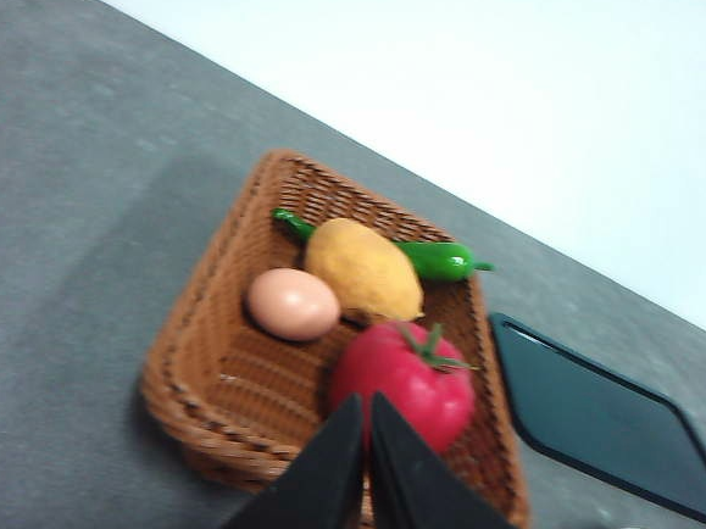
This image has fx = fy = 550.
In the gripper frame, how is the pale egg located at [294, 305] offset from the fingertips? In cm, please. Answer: left 4.4 cm, down 6.2 cm and forward 19.9 cm
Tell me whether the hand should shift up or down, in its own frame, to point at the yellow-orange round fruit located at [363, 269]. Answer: down
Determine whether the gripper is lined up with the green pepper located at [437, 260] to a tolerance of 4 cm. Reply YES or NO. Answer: NO
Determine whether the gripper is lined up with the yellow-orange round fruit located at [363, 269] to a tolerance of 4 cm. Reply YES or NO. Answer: NO
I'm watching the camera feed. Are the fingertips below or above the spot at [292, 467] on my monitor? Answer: above
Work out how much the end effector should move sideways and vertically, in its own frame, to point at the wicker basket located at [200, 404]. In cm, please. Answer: left 6.6 cm and down 5.2 cm
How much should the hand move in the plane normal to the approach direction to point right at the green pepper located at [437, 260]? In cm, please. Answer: right 5.4 cm and down 6.9 cm
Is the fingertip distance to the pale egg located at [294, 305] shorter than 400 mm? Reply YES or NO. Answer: YES
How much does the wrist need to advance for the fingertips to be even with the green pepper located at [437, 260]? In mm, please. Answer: 304 mm
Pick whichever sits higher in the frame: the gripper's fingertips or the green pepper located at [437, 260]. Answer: the green pepper located at [437, 260]
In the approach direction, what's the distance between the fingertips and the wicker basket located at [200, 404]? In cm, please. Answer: 8.1 cm
